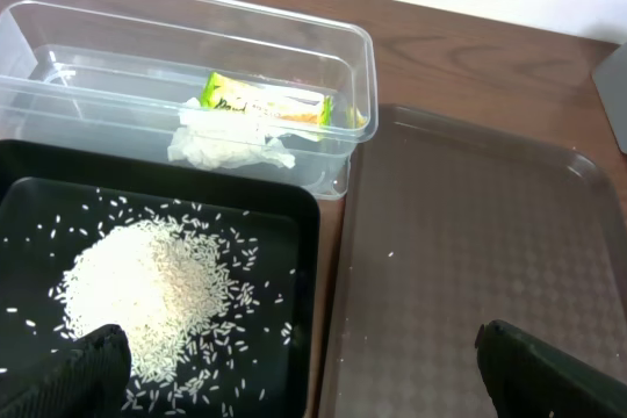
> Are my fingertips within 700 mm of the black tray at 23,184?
yes
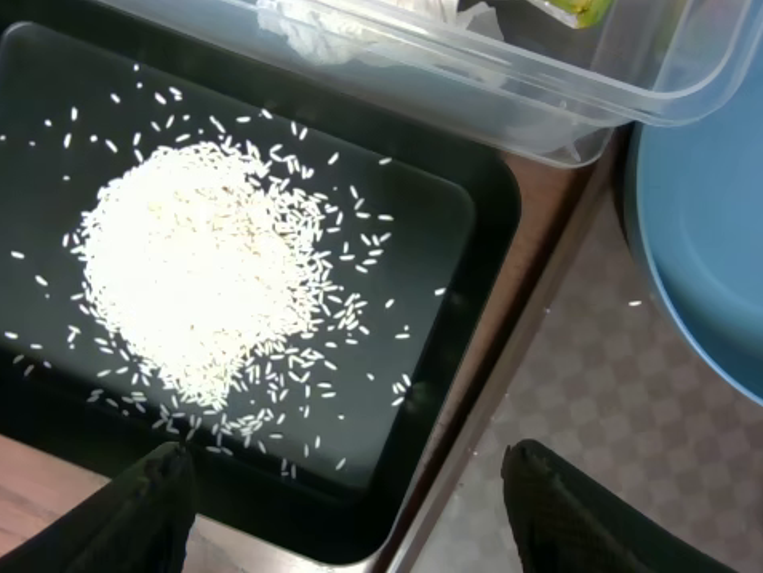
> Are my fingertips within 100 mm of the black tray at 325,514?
no
